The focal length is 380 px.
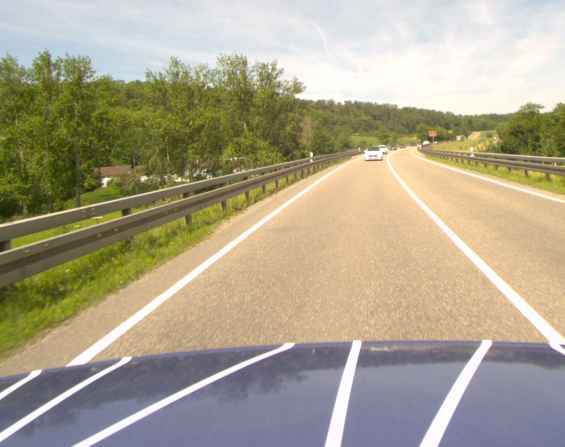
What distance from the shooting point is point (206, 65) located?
64212 millimetres

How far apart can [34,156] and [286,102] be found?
113ft

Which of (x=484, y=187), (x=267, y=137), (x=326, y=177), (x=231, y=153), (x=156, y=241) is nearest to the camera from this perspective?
(x=156, y=241)

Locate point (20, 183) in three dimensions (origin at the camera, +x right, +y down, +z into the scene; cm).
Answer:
(-3496, -617, 6083)

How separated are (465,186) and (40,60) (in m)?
65.8

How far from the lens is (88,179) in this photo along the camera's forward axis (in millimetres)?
63457

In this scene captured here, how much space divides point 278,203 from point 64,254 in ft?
24.6

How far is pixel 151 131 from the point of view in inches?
2229

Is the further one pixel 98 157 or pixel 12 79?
pixel 98 157

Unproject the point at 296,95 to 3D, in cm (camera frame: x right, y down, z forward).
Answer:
(234, -2073, 6103)

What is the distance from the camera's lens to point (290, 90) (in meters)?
62.5

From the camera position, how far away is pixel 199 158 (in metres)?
59.7

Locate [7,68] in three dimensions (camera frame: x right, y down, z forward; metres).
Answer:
(-37.07, -21.80, 58.34)

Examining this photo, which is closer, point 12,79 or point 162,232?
point 162,232

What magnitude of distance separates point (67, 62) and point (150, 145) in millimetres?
17422

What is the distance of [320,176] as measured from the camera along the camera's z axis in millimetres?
21227

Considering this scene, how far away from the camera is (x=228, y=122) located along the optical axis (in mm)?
59261

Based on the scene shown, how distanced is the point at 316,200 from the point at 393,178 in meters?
7.12

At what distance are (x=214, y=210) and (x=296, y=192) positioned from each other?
15.2 ft

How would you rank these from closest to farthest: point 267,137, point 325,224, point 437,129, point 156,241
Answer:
point 156,241 → point 325,224 → point 437,129 → point 267,137

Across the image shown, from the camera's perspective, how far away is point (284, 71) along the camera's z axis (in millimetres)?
62128

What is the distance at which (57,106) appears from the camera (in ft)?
197

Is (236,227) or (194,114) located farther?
(194,114)
